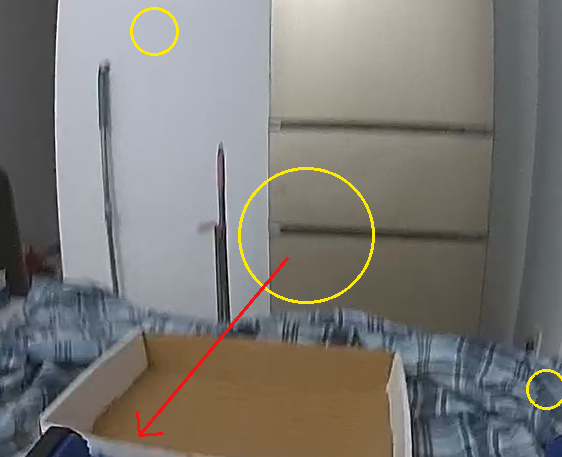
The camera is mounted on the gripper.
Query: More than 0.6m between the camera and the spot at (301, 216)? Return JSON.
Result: {"result": true}
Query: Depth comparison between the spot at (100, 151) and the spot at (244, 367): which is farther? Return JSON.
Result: {"result": "spot at (100, 151)"}
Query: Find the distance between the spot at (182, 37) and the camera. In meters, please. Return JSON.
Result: {"result_m": 1.75}
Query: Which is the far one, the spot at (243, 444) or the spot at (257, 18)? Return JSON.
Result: {"result": "spot at (257, 18)"}
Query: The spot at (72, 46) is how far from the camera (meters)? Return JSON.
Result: {"result_m": 1.83}
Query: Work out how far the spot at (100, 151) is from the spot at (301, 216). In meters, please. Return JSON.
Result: {"result_m": 0.96}
